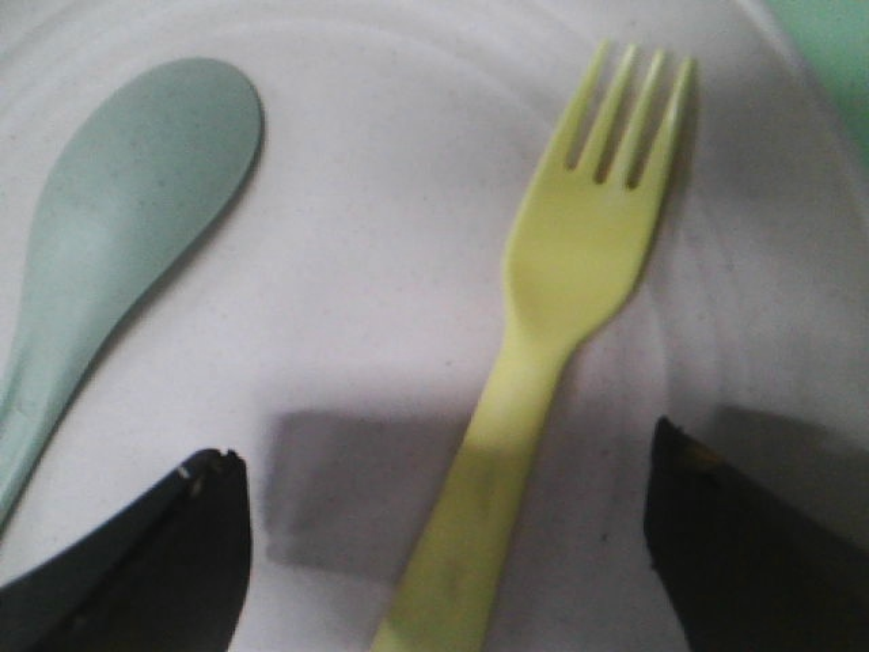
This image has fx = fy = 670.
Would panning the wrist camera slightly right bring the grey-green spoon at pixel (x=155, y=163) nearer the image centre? no
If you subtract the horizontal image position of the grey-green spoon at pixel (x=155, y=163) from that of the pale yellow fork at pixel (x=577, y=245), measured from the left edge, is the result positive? yes
